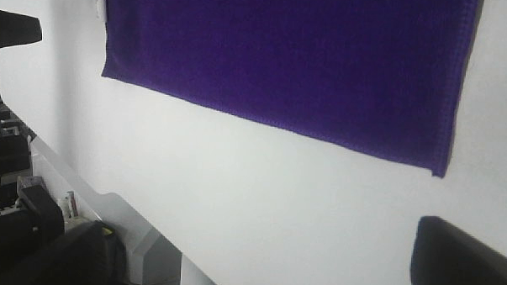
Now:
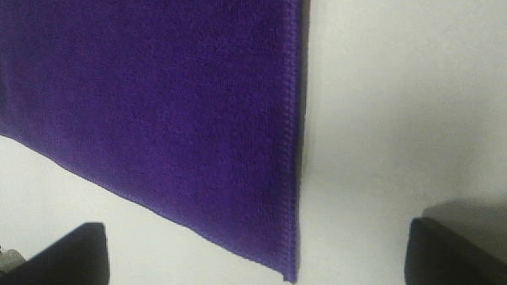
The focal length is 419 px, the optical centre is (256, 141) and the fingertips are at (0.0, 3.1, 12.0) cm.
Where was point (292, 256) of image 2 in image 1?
[445, 153]
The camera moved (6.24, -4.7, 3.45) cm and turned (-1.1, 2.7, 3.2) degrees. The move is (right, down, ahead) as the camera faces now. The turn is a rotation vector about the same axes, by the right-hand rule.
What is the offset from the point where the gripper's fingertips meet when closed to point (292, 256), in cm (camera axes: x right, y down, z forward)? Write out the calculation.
In image 1: (445, 153)
Lens distortion: small
With the camera's turn undone = (445, 153) rotated by (1.1, -2.7, -3.2) degrees = (422, 135)
Shift in x = 422 - 292 = 130 px
Pixels from centre = 422 - 256 = 166 px
Depth = (focal length * move right - pixels from centre * move ahead) / shift = (419 * 6.24 - 166 * 3.45) / 130 = (2614.56 - 572.7) / 130 = 2041.86 / 130 = 15.7 cm
Right of the camera = (x - centre x) * depth / focal length = (292 - 256) * 15.7 / 419 = 1.3 cm
Down from the camera = (y - centre y) * depth / focal length = (256 - 141) * 15.7 / 419 = 4.3 cm
From the fingertips = (right, down, depth) - fingertips = (1.3, 4.3, 15.7) - (0.0, 3.1, 12.0) = (1.3, 1.2, 3.7) cm
Is that point where the fingertips would close? no
